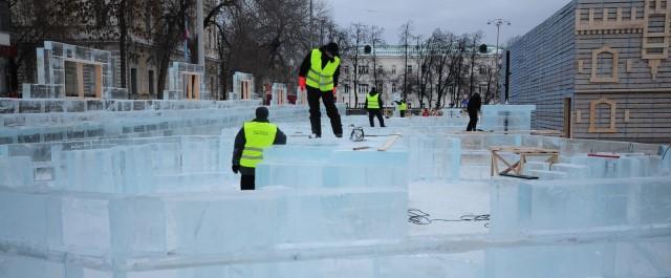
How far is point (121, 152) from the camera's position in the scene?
7246 mm

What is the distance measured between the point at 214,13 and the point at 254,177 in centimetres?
2365

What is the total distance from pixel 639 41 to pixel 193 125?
1179cm

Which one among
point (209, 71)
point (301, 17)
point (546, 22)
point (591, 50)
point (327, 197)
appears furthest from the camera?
point (209, 71)

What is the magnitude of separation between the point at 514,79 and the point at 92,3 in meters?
19.8

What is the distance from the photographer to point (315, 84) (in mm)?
7488

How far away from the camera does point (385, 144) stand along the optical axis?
735 centimetres

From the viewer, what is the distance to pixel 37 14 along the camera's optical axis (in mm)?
24766

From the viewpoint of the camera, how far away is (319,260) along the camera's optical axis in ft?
10.9

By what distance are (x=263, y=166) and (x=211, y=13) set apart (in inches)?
933

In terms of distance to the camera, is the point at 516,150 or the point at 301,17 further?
the point at 301,17

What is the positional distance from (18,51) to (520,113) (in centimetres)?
2742

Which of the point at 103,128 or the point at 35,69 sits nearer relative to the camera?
the point at 103,128

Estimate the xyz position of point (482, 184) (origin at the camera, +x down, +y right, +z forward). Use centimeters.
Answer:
(93, 305, 1029)

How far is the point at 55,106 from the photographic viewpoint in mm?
9664

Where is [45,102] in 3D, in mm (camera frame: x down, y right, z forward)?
(-696, -5496, 9422)

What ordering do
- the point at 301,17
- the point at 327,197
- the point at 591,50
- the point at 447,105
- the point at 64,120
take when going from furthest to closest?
the point at 447,105 → the point at 301,17 → the point at 591,50 → the point at 64,120 → the point at 327,197

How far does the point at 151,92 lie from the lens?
40.2m

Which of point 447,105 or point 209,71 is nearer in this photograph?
point 209,71

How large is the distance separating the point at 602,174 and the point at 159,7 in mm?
22335

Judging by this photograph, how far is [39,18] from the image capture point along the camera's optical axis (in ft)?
80.3

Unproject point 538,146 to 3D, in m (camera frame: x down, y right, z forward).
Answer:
(0.17, 4.76, 11.67)

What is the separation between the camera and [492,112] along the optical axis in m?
18.4
